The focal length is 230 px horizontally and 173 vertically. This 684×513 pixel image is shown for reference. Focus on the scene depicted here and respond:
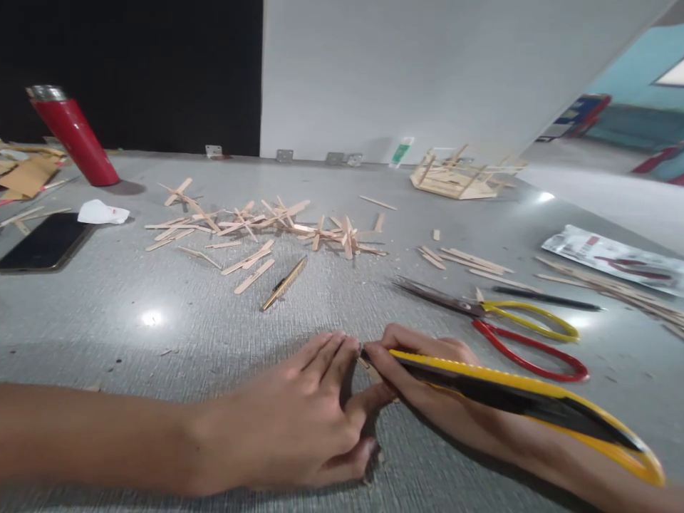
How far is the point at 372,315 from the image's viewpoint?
0.312 meters

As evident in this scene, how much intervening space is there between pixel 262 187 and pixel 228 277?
1.147 feet

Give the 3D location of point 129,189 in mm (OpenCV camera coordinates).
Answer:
(-454, -197, 390)

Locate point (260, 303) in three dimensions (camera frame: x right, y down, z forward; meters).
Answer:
(-0.102, 0.079, 0.275)

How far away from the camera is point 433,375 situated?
0.202 meters

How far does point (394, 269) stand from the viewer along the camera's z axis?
395 mm

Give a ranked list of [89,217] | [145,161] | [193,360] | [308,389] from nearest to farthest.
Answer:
1. [308,389]
2. [193,360]
3. [89,217]
4. [145,161]

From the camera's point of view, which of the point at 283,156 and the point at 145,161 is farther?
the point at 283,156

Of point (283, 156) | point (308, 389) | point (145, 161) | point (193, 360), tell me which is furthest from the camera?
point (283, 156)

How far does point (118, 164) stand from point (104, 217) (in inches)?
13.75

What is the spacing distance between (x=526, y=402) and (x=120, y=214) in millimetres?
531

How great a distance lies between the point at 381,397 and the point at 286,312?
0.437 ft

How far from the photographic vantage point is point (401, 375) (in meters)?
0.215

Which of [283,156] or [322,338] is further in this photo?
[283,156]

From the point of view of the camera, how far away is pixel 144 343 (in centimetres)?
19.4

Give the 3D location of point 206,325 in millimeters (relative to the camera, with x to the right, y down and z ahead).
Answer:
(-150, 105, 231)

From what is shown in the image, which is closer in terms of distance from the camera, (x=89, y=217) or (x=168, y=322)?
(x=168, y=322)

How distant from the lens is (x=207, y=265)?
0.296m

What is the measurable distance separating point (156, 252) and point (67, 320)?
0.498ft

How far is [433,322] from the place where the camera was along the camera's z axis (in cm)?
33.0

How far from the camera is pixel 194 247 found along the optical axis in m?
0.315

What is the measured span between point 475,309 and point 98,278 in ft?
1.624

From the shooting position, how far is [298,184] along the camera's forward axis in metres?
0.572
